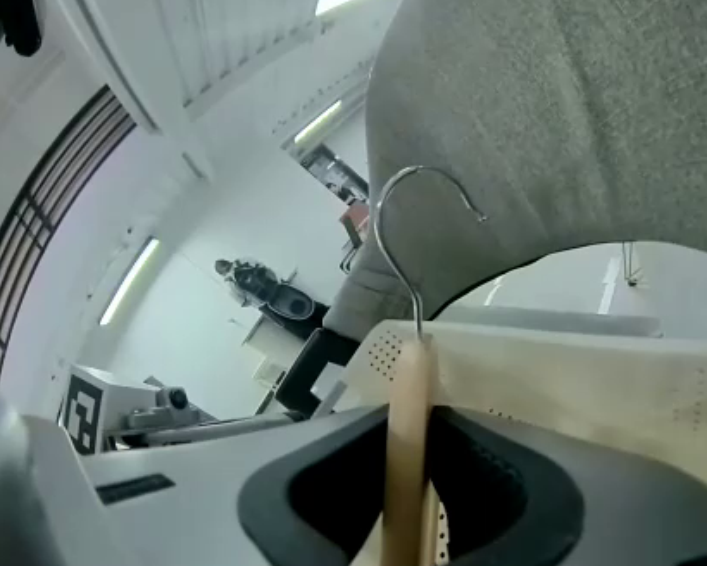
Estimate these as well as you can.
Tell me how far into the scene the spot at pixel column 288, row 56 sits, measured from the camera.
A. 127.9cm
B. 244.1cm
B. 244.1cm
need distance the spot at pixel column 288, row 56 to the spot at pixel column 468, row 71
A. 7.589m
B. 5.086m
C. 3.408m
C. 3.408m
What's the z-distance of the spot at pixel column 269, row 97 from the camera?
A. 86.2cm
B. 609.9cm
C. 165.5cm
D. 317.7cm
D. 317.7cm
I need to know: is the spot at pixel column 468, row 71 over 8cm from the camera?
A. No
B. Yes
B. Yes
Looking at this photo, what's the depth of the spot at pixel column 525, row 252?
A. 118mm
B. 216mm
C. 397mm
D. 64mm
B. 216mm
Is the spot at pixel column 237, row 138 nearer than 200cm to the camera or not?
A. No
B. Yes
A. No
